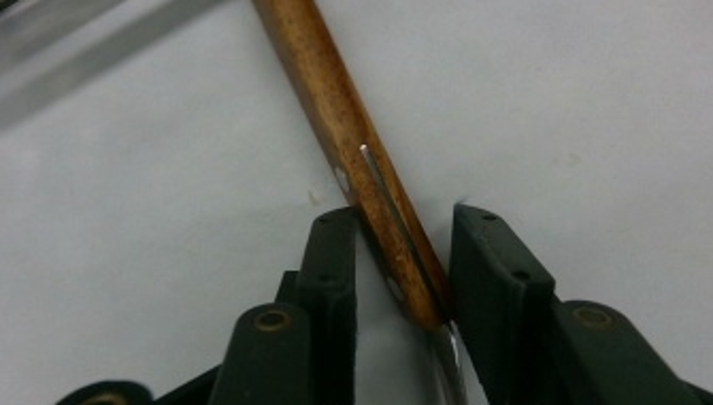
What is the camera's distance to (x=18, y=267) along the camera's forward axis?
112mm

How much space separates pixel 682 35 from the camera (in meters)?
0.112

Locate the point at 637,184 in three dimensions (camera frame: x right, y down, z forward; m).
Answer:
(0.068, -0.004, 0.110)

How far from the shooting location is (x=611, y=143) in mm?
111

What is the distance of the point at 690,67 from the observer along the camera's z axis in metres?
0.111

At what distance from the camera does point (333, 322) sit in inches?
2.68

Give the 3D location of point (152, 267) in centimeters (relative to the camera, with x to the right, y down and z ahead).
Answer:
(-4.9, 1.6, 11.2)

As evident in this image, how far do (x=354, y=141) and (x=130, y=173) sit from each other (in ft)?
0.181

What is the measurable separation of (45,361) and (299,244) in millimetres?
67

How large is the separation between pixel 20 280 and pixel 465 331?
105 millimetres

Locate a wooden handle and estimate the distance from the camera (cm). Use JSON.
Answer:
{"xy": [324, 79], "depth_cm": 10.5}

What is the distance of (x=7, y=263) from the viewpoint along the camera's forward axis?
11.2cm

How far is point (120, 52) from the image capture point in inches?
4.51

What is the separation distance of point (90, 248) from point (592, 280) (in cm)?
12.1

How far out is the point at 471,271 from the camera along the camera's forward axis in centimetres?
8.2
